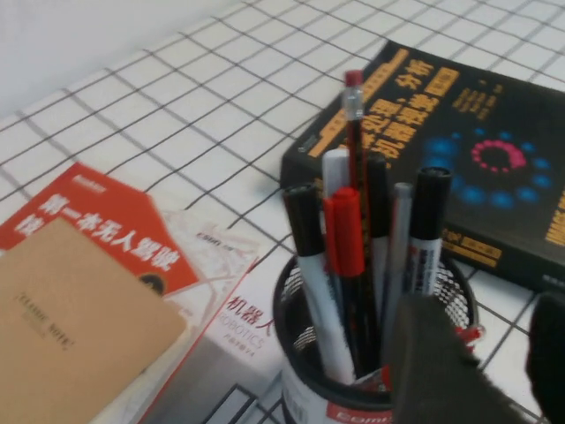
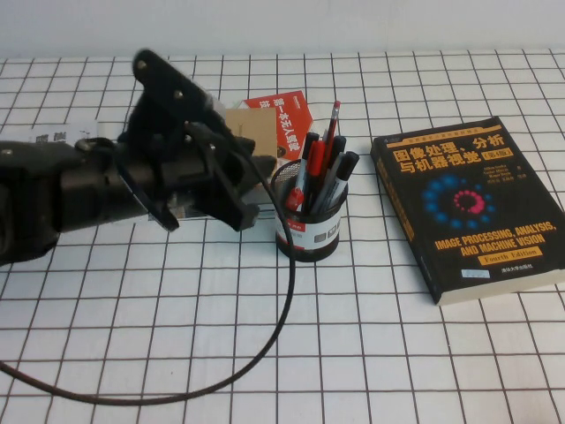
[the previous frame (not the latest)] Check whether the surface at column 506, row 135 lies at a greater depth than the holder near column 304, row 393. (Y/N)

Y.

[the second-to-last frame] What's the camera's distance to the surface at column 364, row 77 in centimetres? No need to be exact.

Approx. 47 cm.

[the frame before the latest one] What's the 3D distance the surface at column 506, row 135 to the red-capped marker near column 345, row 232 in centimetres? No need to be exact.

Approx. 24 cm.

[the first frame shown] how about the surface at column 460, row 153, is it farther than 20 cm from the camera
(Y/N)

Y.

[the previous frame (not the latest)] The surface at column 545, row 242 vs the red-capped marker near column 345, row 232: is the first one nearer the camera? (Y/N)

N.

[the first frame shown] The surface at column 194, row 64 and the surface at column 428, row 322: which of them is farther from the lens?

The surface at column 194, row 64.

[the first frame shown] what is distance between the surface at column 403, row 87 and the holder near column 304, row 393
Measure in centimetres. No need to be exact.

Approx. 30 cm.

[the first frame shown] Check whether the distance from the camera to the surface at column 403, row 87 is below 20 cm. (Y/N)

N.

